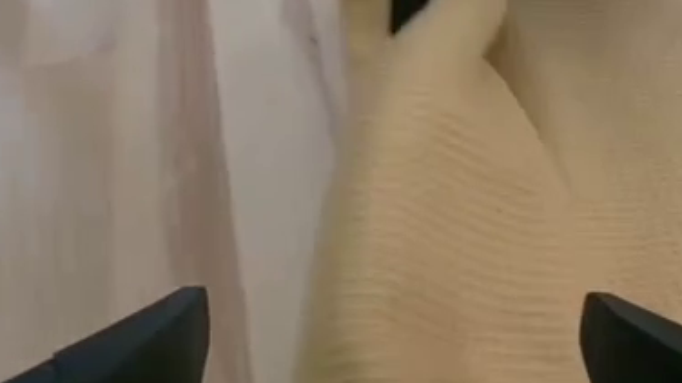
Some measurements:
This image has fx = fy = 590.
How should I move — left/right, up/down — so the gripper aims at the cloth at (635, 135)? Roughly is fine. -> 9 centimeters right, 1 centimeter up.
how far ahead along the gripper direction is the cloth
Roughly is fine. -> 11 centimeters.
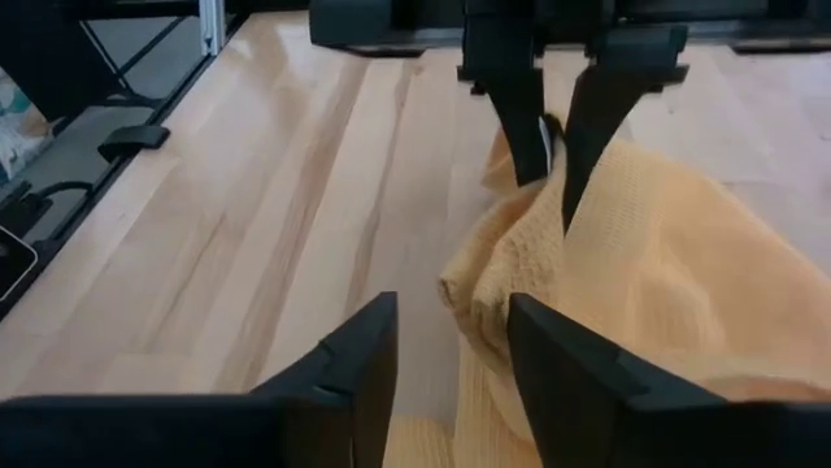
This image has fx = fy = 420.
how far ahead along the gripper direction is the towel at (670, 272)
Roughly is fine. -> 10 centimeters.
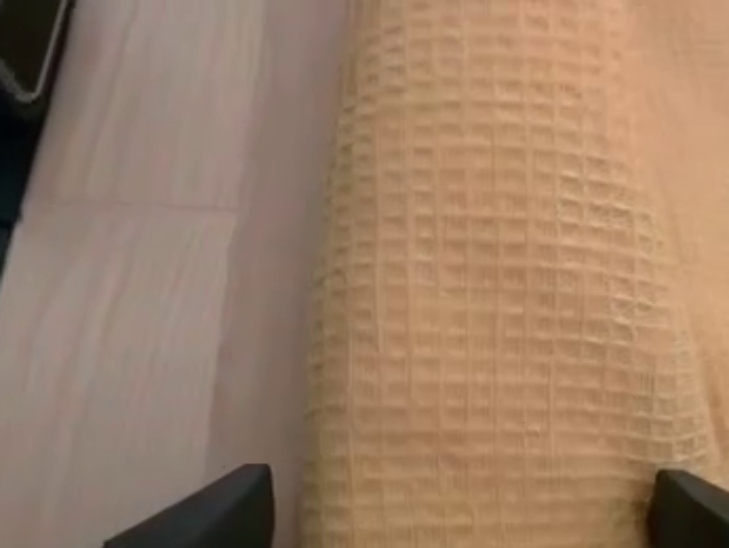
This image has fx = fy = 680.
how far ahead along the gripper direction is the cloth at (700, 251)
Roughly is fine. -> 6 centimeters.
